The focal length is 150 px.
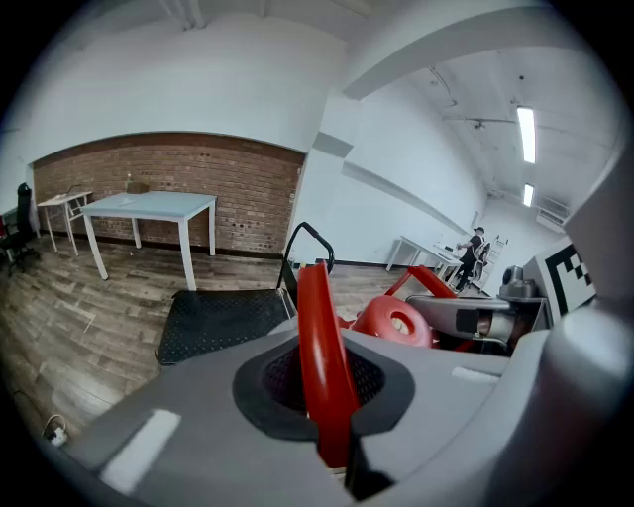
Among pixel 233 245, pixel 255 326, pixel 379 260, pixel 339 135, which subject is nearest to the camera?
pixel 255 326

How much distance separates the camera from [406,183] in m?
2.024

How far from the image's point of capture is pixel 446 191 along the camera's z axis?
2433 millimetres

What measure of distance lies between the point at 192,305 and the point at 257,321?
1.564ft

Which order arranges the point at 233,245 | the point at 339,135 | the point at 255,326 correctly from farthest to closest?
the point at 233,245, the point at 339,135, the point at 255,326

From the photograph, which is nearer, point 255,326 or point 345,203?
point 255,326

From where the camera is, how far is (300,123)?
126.6 centimetres

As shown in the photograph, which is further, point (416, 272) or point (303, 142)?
point (303, 142)

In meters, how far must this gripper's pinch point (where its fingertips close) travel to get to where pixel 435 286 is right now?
0.121

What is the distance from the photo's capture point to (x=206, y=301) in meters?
0.907

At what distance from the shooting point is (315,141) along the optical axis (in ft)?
4.273

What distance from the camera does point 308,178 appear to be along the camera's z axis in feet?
4.978

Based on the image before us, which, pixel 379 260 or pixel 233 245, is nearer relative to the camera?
pixel 233 245

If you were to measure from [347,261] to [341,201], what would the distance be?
3.350 feet

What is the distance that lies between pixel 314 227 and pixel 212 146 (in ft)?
4.888

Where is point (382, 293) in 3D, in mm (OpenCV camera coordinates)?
(954, 577, 1995)

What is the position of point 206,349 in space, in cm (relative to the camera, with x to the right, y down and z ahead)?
(-61.1, 53.4, 63.4)

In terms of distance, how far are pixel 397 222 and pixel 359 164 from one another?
1.338 m

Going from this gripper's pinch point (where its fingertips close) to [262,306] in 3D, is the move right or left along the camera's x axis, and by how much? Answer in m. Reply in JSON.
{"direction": "left", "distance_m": 0.417}

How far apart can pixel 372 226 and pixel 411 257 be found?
1.596m

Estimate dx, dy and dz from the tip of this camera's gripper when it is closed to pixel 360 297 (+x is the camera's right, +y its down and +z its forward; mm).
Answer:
(539, 500, 1673)

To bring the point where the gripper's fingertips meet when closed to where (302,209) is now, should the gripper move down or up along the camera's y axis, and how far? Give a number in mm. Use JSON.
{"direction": "up", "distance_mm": 559}

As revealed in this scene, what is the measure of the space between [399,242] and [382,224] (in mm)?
529

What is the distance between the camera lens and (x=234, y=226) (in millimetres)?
1673

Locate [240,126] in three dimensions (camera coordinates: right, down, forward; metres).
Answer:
(-0.747, -1.253, 1.102)

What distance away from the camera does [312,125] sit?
1310 millimetres

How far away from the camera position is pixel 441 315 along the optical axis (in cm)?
10.7
